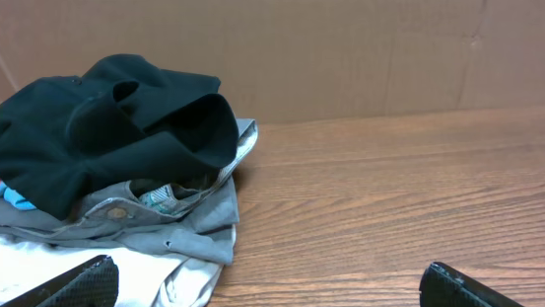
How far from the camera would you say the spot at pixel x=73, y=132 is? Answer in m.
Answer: 0.280 metres
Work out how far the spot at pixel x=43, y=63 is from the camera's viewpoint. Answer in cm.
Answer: 54.5 centimetres
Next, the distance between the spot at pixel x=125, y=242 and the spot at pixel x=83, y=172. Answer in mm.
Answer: 70 millimetres
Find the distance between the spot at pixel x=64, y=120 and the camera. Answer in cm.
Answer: 29.6 centimetres
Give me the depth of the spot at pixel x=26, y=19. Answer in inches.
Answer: 20.0 inches
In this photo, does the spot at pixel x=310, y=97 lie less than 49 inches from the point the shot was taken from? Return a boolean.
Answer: true
